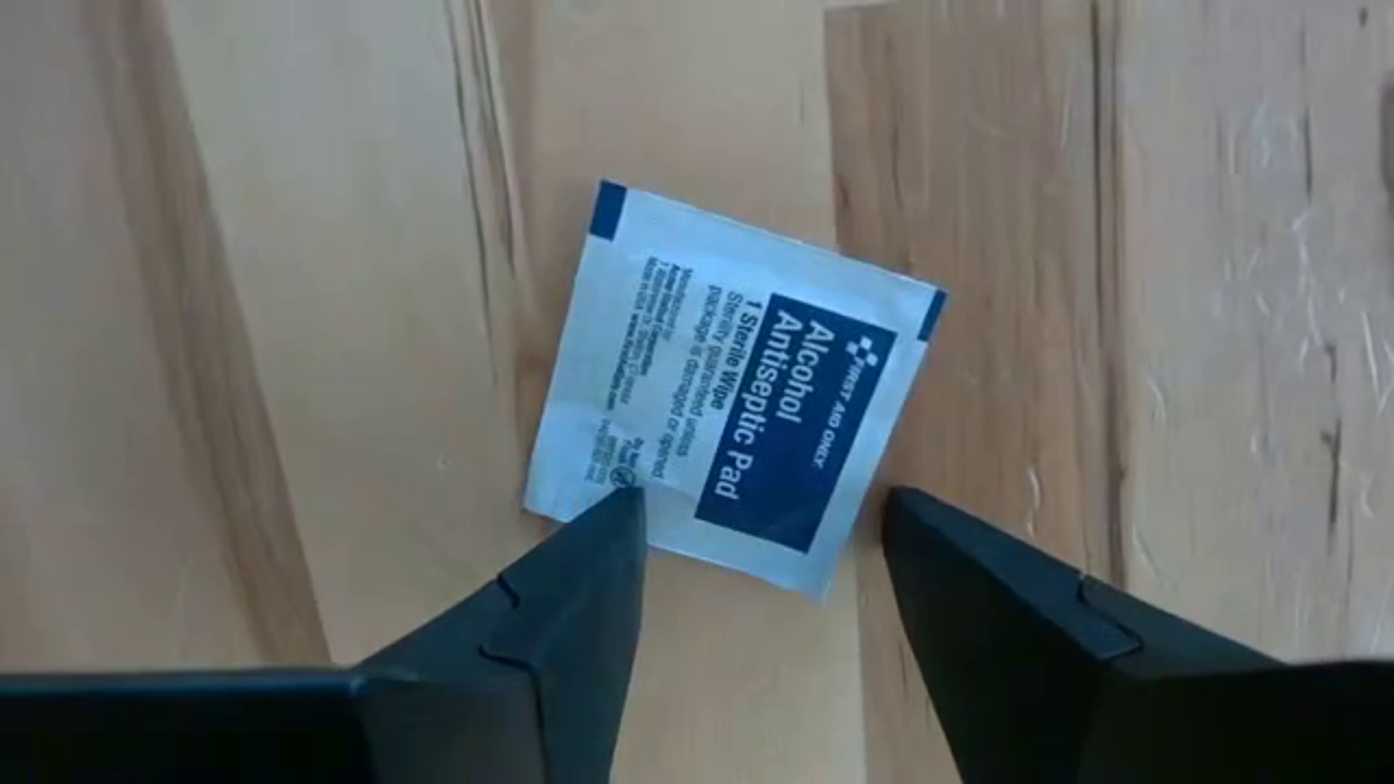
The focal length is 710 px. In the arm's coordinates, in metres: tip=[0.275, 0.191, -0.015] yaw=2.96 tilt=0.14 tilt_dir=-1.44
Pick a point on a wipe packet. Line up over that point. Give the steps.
Wipe packet: pixel (730, 386)
Where the gripper would land: (779, 513)
Gap right in the image ~ -0.007 m
Gap up in the image ~ 0.023 m
Image right, in the arm's axes = (cos(yaw), sin(yaw)) = (cos(2.96), sin(2.96)) = (-0.984, 0.181)
Image up, in the arm's axes = (-sin(yaw), cos(yaw)) = (-0.181, -0.984)
Move = gap right * image right + gap up * image up = -0.007 * (-0.984, 0.181) + 0.023 * (-0.181, -0.984) = (0.003, -0.024) m
New position = tip + move = (0.275, 0.191) + (0.003, -0.024) = (0.278, 0.167) m
Length of the move = sqrt(0.003**2 + (-0.024)**2) = 0.024 m
Lined up to begin with (within 0.02 m)? 0.024 >= 0.02, so no
